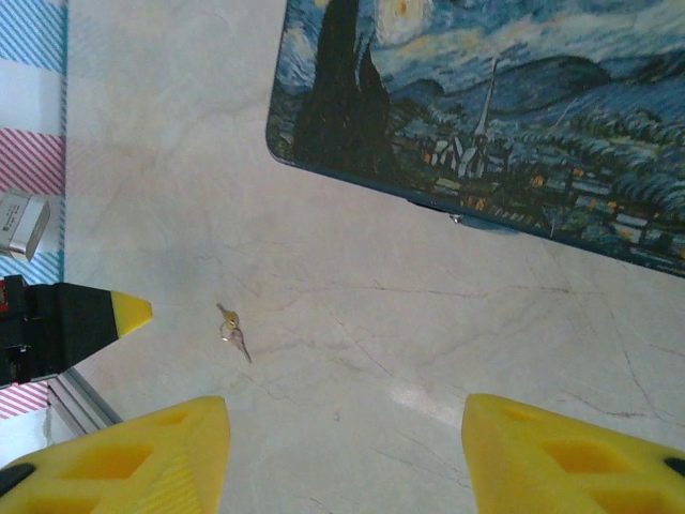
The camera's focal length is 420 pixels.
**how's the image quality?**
a bit soft and grainy, with a faint glare spot

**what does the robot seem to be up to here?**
it looks like it's getting ready to pick something up off the table.

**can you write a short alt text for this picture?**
a robot's view of a marble-look surface with small keys and a case printed with a starry night style painting.

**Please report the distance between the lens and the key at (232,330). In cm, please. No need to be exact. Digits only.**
34

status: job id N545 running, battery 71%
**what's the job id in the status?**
N545

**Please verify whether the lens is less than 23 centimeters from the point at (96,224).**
Nope

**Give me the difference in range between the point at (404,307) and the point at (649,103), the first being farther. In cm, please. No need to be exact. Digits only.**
13

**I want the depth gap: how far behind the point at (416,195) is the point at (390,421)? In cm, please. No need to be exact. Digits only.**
10

